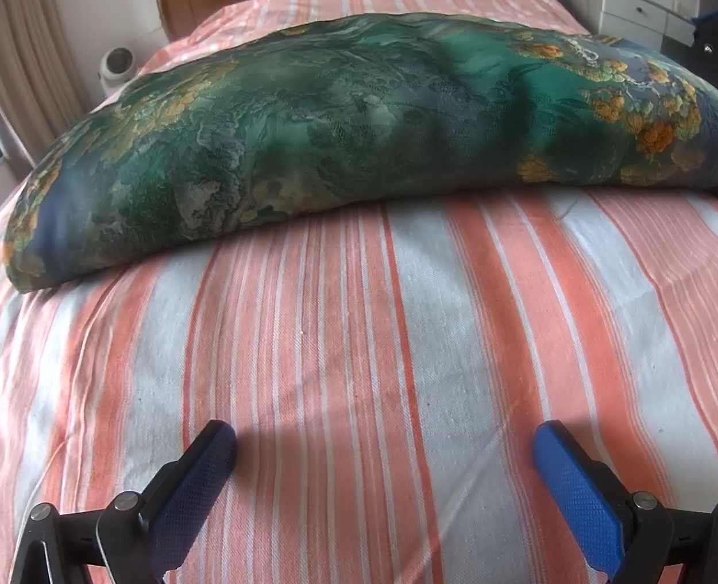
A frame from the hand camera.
The distance between the lens and the spot at pixel (391, 63) is 14 centimeters.
Along the optical axis, the spot at pixel (234, 149) is offset behind the spot at pixel (564, 416) by 5 centimeters.
Judging by eye, the spot at pixel (358, 165) is 14 centimeters from the camera.
From the camera, the spot at pixel (447, 42) is more distant than the spot at pixel (443, 446) by 5 centimeters.
Relative to the camera, the spot at pixel (610, 485) sits at a depth of 6 centimeters.
The spot at pixel (234, 149) and the spot at pixel (391, 63) sit about 8 centimeters from each other.
